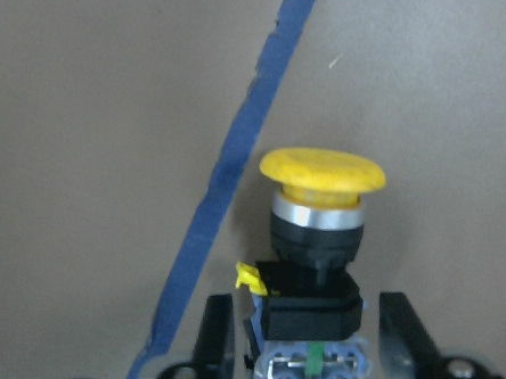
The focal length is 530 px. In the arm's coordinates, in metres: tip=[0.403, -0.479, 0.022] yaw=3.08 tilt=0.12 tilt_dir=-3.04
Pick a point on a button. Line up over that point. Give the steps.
Button: at (320, 224)
Spot straight below the gripper: (306, 325)
Offset right in the picture ≈ 0.004 m
Offset up in the picture ≈ 0.031 m
Picture right, in the arm's axes = (cos(yaw), sin(yaw)) = (cos(3.08), sin(3.08)) = (-0.998, 0.062)
Picture up, in the arm's axes = (-sin(yaw), cos(yaw)) = (-0.062, -0.998)
Move = offset right · picture right + offset up · picture up = 0.004 · (-0.998, 0.062) + 0.031 · (-0.062, -0.998) = (-0.006, -0.031) m
Goal = tip + move = (0.403, -0.479) + (-0.006, -0.031) = (0.397, -0.510) m
Length of the move = √((-0.006)² + (-0.031)²) = 0.032 m
Lined up before moving (within 0.02 m)? 0.032 ≥ 0.02, so no
